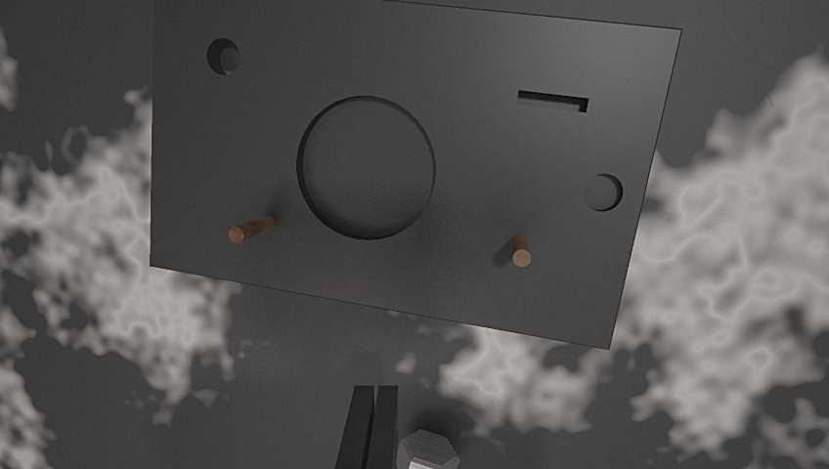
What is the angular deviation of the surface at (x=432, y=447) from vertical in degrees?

0°

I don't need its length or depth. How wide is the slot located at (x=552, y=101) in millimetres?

4 millimeters

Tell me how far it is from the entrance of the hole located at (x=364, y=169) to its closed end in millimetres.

6 millimeters

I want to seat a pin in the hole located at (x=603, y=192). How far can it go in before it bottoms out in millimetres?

4 millimeters

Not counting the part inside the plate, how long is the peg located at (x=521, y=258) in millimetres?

22 millimeters

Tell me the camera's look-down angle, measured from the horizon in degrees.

75°

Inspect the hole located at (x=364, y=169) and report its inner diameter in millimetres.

46 millimeters

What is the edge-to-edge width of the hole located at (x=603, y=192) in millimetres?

12 millimeters

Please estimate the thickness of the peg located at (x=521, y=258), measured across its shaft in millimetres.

5 millimeters

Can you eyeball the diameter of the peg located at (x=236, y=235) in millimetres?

5 millimeters

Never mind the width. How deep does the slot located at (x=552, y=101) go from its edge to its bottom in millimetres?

7 millimeters

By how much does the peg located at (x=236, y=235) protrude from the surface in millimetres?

21 millimeters

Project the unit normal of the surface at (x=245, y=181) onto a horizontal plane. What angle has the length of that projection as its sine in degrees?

0°

